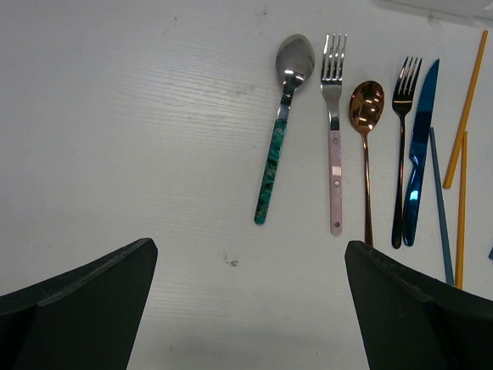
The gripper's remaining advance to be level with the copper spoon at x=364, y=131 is 218 mm.
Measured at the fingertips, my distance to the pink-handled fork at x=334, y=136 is 249 mm.
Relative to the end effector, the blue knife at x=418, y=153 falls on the right.
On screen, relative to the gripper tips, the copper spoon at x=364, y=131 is higher.
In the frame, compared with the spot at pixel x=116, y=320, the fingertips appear higher.
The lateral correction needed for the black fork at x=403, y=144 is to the right.
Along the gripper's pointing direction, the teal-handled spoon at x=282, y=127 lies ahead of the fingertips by 210 mm.
